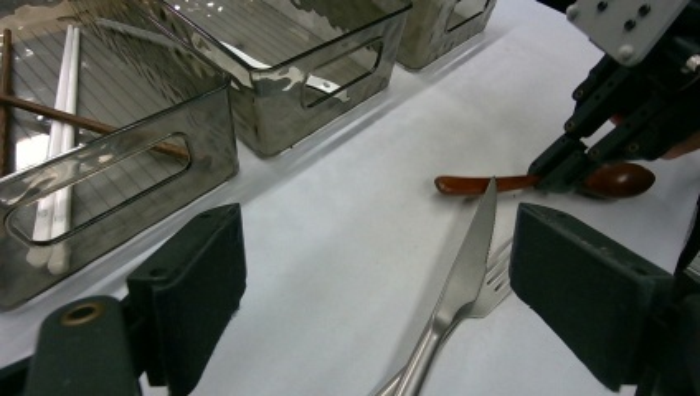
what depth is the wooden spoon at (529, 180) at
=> approx. 27.0 cm
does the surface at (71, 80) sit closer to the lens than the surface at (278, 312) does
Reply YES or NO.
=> NO
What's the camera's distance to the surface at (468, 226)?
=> approx. 25.4 cm
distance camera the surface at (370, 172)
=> approx. 27.1 cm
